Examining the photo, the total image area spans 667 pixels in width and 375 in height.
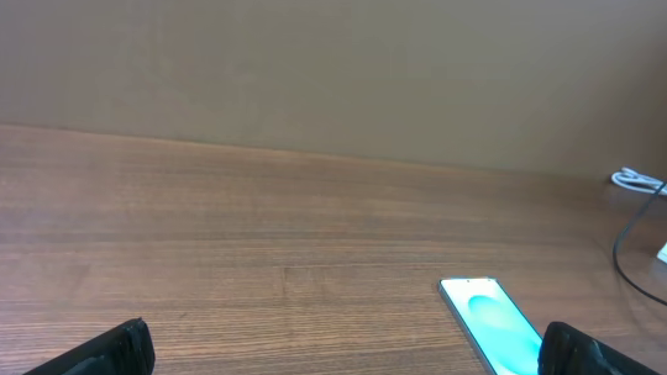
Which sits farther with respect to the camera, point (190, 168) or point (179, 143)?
point (179, 143)

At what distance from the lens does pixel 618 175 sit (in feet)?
2.629

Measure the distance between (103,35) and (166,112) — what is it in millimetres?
117

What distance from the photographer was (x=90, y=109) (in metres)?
0.554

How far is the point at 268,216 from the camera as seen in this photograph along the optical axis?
0.463 m

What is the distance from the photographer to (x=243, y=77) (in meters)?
0.572

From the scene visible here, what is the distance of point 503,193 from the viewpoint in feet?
2.130

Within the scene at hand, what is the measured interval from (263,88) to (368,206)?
0.756ft

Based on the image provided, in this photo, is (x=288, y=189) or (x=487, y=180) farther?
(x=487, y=180)

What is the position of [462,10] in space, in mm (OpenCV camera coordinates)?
(189, -259, 582)

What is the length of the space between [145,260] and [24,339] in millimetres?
104

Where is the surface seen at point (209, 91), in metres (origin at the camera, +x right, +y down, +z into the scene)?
(-0.173, -0.134, 0.573)

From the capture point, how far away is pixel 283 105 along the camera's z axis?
1.978 feet

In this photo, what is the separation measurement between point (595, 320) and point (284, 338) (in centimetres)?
32.6

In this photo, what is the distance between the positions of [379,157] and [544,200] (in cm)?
28.7

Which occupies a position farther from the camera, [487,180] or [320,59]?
[487,180]

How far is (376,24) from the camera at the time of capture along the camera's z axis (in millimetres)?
569

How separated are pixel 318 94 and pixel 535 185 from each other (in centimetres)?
42.4

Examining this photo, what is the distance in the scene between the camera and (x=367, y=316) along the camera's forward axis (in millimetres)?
348

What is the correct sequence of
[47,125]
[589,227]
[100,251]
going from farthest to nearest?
1. [589,227]
2. [47,125]
3. [100,251]

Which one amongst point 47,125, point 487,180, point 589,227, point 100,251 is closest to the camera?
point 100,251

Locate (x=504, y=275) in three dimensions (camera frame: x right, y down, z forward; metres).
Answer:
(0.194, 0.100, 0.441)

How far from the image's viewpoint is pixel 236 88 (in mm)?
577
